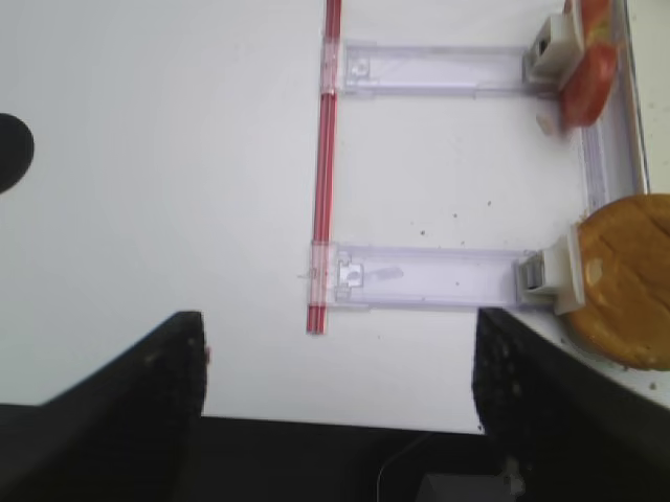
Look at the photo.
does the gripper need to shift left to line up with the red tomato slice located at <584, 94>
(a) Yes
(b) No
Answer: (b)
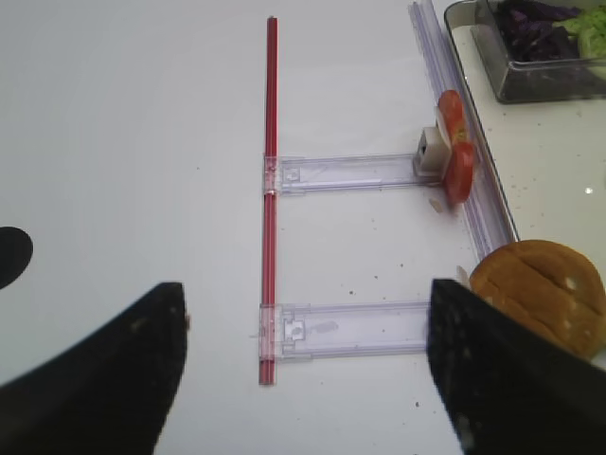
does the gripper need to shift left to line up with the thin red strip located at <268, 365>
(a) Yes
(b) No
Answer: (a)
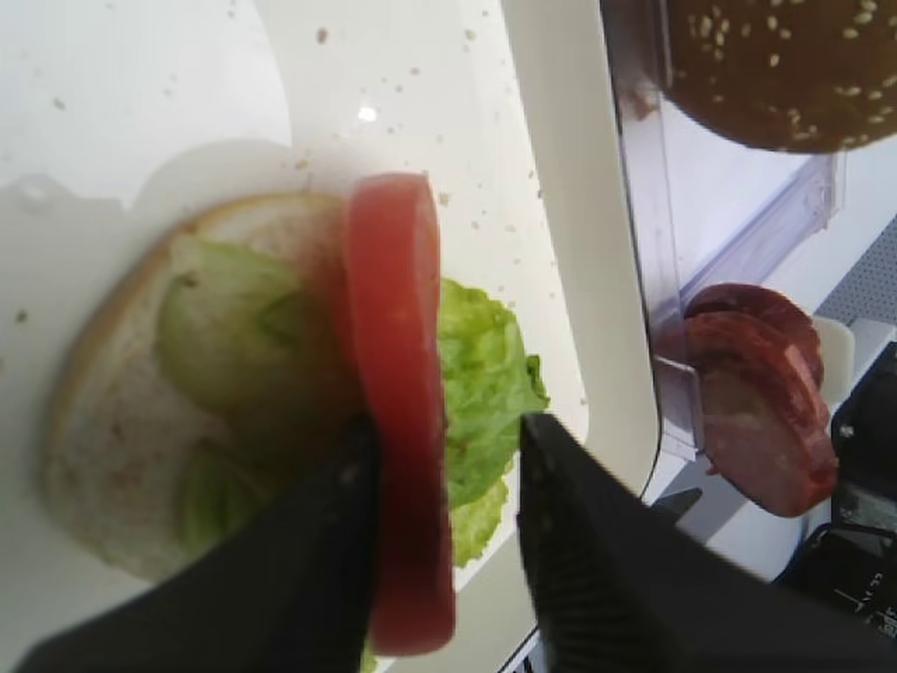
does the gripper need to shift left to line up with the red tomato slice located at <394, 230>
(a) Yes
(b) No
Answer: (a)
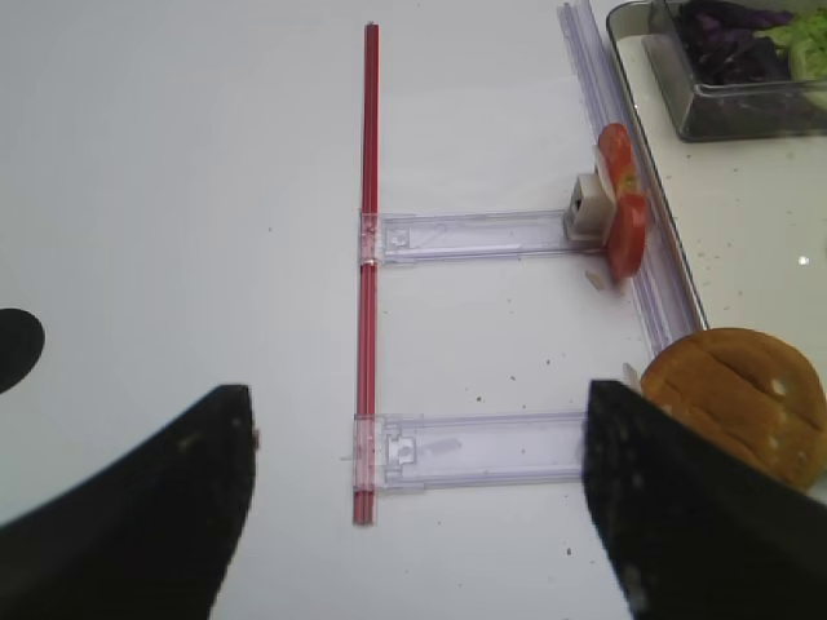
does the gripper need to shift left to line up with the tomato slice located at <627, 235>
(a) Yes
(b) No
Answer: (b)
